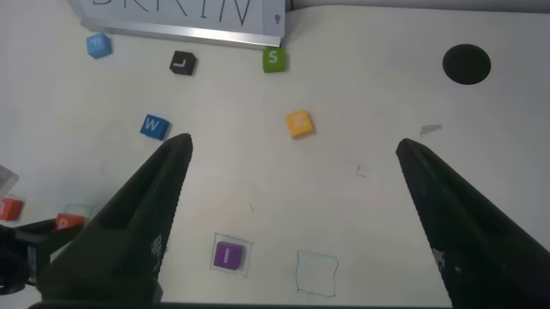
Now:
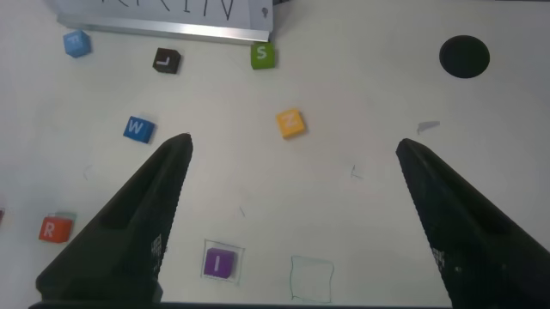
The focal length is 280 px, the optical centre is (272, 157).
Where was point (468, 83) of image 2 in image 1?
[471, 90]
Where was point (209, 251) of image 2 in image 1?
[219, 243]
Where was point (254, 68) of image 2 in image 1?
[266, 71]
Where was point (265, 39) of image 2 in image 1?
[277, 44]
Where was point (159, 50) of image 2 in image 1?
[176, 53]
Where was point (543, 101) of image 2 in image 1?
[542, 108]
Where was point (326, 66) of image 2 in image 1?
[334, 71]
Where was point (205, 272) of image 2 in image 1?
[215, 264]
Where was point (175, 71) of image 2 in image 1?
[191, 73]
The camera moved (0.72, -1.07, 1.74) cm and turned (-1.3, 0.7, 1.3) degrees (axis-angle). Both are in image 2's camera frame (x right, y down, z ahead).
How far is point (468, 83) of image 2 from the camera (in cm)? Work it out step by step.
In image 1: (471, 90)
Lens distortion: small
Corrected for the turn = (471, 90) rotated by (1.3, -0.7, -1.3) degrees = (465, 79)
Parallax in y = 79 - 83 = -4 px, too small to triangulate
Depth by eye: about 34.5 cm
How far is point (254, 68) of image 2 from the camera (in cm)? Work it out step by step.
In image 1: (266, 71)
Lens distortion: small
Corrected for the turn = (266, 71) rotated by (1.3, -0.7, -1.3) degrees = (260, 64)
Parallax in x = 260 - 254 = 6 px, too small to triangulate
Depth by eye: about 37.4 cm
